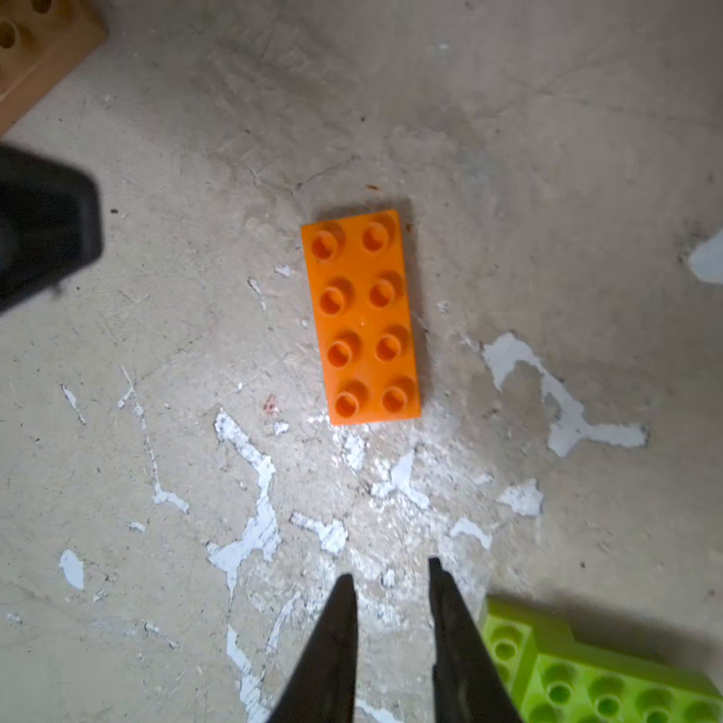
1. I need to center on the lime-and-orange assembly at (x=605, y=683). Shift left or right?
Right
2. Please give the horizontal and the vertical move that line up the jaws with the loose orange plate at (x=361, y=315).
Left: 1.1 cm, up: 4.1 cm
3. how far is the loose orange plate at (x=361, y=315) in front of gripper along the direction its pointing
6.4 cm
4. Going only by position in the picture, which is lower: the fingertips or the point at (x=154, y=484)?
The fingertips
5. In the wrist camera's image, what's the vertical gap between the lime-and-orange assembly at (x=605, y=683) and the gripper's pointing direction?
Down: 6.3 cm
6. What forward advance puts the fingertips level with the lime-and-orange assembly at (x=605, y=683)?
1.6 cm
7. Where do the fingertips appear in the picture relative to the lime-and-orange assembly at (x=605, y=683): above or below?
Above
